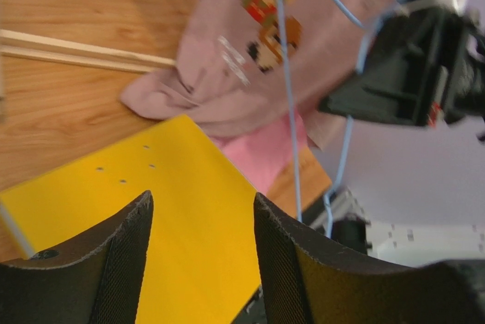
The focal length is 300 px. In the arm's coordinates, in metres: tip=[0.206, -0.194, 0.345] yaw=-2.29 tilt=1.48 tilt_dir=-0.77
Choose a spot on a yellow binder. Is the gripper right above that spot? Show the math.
Yellow binder: pixel (201, 280)
Spot straight below the gripper: (78, 297)
Gap right in the image ≈ 0.124 m
Gap up in the image ≈ 0.016 m
Image right, in the arm's axes = (cos(yaw), sin(yaw)) = (cos(-2.29), sin(-2.29)) = (-0.659, -0.752)
Image up, in the arm's axes = (-sin(yaw), cos(yaw)) = (0.752, -0.659)
Move = gap right × image right + gap up × image up = 0.124 × (-0.659, -0.752) + 0.016 × (0.752, -0.659) = (-0.070, -0.104) m
Target = tip + move = (0.206, -0.194) + (-0.070, -0.104) = (0.136, -0.298) m
Length of the move = √((-0.070)² + (-0.104)²) = 0.125 m
Lined up (within 0.02 m)? 0.125 ≥ 0.02, so no
